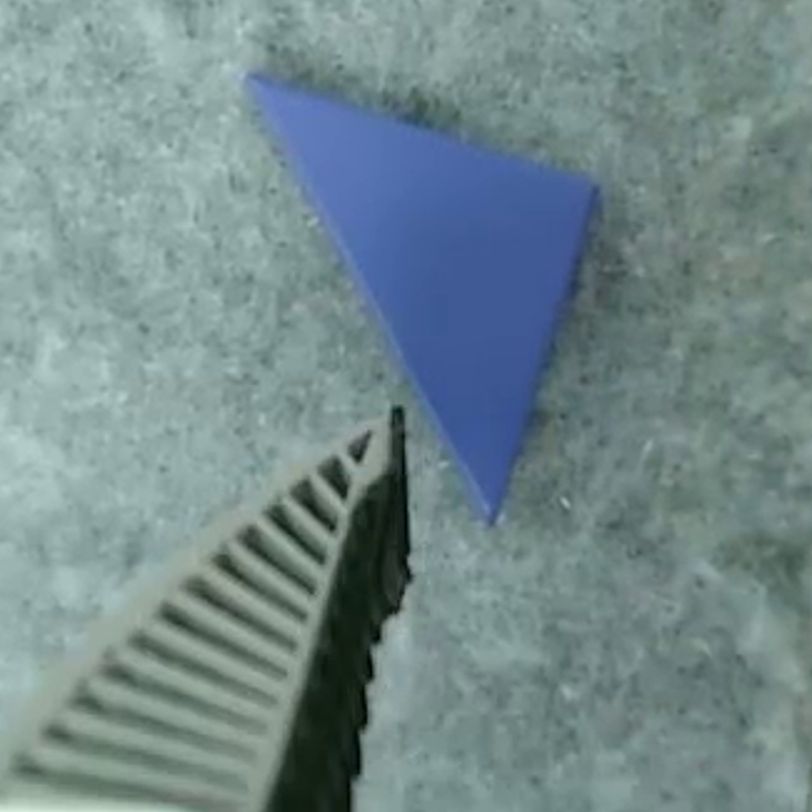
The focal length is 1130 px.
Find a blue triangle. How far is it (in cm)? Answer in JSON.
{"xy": [440, 233], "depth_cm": 14.6}
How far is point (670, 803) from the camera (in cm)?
16.3
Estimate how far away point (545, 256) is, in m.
0.148
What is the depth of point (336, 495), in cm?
11.0
